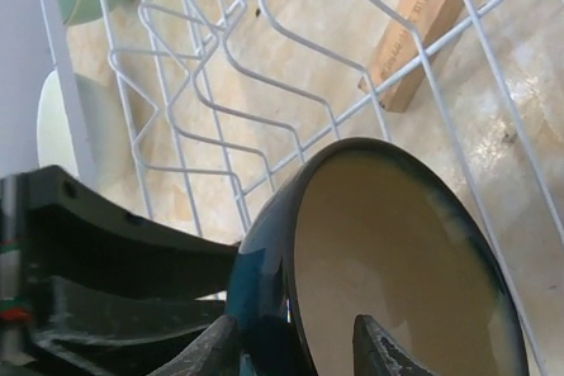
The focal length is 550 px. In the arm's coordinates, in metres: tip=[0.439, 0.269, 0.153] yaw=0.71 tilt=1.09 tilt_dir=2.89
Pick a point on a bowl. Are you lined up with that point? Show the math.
Bowl: pixel (364, 243)
Where the gripper would land if it went straight down: (306, 324)
Offset right in the image ≈ -0.010 m, after correcting for the viewing angle (in raw pixels, the point is right of the landing spot)
Offset up in the image ≈ 0.021 m
Image right, in the arm's axes = (cos(yaw), sin(yaw)) = (cos(0.71), sin(0.71)) = (0.758, 0.652)
Image up, in the arm's axes = (-sin(yaw), cos(yaw)) = (-0.652, 0.758)
Move = offset right × image right + offset up × image up = -0.010 × (0.758, 0.652) + 0.021 × (-0.652, 0.758) = (-0.021, 0.009) m
Target = tip + move = (0.439, 0.269) + (-0.021, 0.009) = (0.418, 0.278) m
Length of the move = √((-0.021)² + 0.009²) = 0.023 m
Lined up (within 0.02 m)? 0.023 ≥ 0.02, so no
